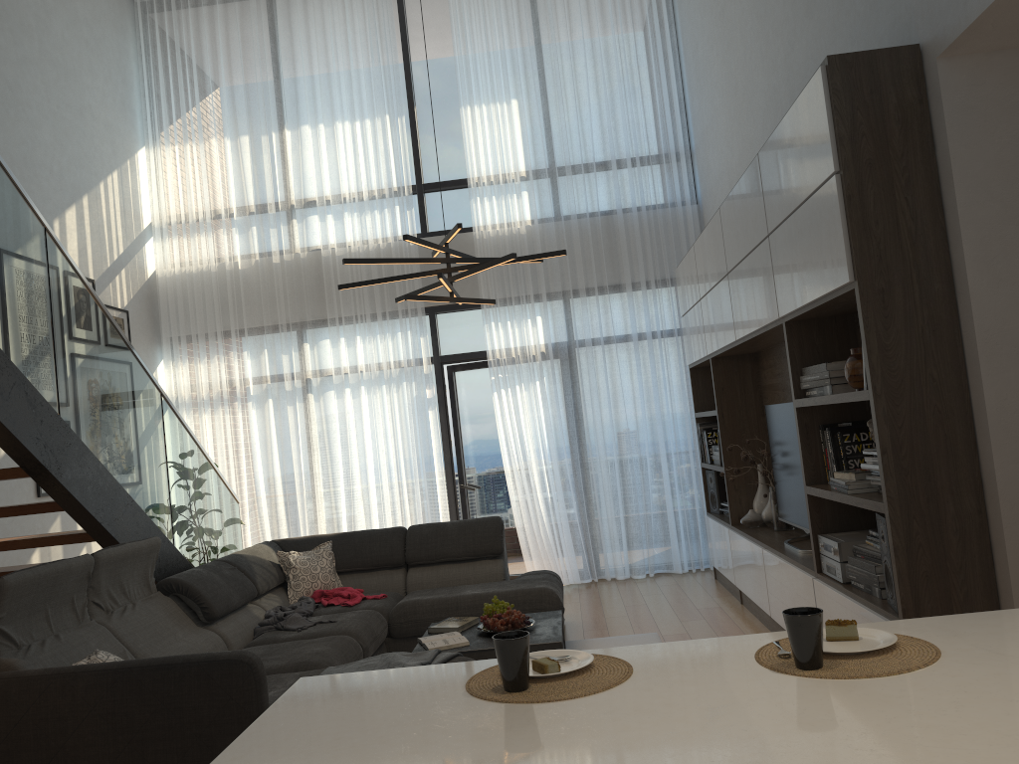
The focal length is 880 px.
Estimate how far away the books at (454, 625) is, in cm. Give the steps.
Edges: (428, 626), (478, 622)
Actual size ~ 25.7 cm
Size in the image = sqrt((478 - 428)**2 + (626 - 622)**2) = 50 px
Distance = focal length * actual size / size in the image = 880 * 25.7 / 50 = 452.3 cm
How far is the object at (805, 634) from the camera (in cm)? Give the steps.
Edges: (802, 606), (804, 670)
Actual size ~ 10.7 cm
Size in the image = sqrt((804 - 802)**2 + (670 - 606)**2) = 64 px
Distance = focal length * actual size / size in the image = 880 * 10.7 / 64 = 147.1 cm
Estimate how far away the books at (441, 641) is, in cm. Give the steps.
Edges: (422, 645), (466, 638)
Actual size ~ 21.2 cm
Size in the image = sqrt((466 - 422)**2 + (645 - 638)**2) = 45 px
Distance = focal length * actual size / size in the image = 880 * 21.2 / 45 = 414.6 cm
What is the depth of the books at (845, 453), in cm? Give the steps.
Edges: (832, 424), (832, 477)
Actual size ~ 24.1 cm
Size in the image = 477 - 424 = 53 px
Distance = focal length * actual size / size in the image = 880 * 24.1 / 53 = 400.2 cm
